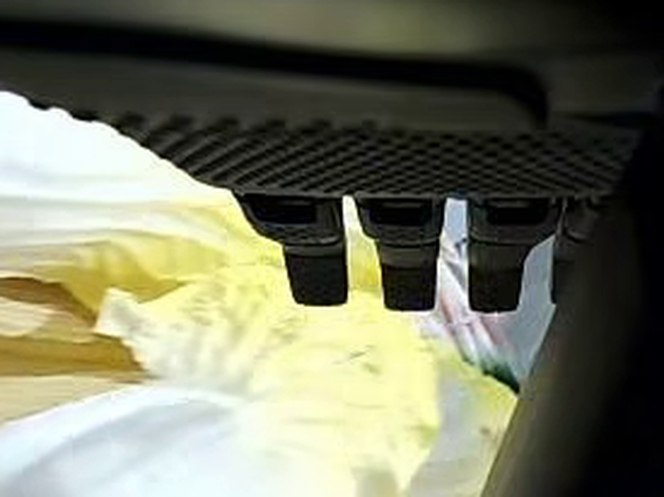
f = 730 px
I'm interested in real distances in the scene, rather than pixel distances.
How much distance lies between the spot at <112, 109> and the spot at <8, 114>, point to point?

A string stretched from the spot at <112, 109> to the spot at <8, 114> would measure 19 cm.

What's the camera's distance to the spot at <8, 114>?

In this image, the depth of the spot at <8, 114> is roughly 24 cm.

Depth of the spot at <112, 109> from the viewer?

The camera is separated from the spot at <112, 109> by 7 cm.

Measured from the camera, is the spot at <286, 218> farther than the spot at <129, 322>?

No.

